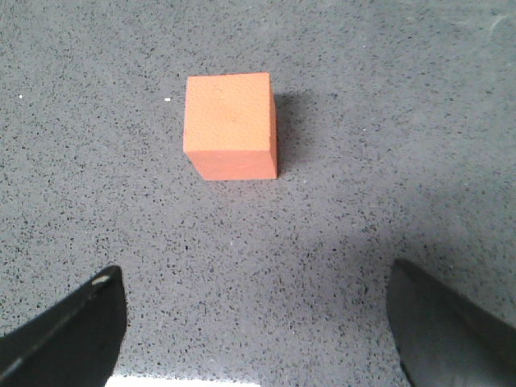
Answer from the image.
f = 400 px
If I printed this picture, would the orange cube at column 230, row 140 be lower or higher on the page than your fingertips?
Higher.
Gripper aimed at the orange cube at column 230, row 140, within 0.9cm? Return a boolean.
False
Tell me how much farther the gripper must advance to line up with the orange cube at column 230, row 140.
About 16.4cm.
